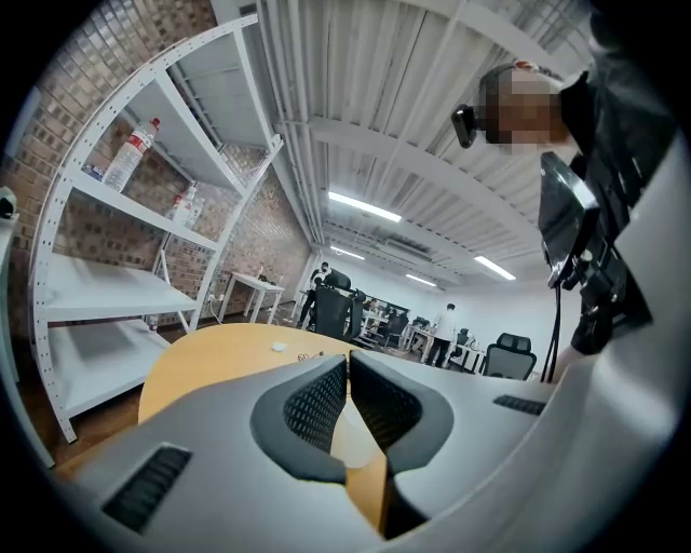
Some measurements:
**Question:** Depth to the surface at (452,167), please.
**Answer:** 149.1 centimetres

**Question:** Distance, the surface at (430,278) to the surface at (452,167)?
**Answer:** 318.7 centimetres

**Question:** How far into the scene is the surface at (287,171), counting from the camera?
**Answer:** 217.5 centimetres

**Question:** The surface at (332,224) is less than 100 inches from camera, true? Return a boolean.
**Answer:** False

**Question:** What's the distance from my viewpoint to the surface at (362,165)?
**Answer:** 209.0 centimetres

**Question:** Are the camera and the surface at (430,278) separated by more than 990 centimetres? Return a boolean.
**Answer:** False

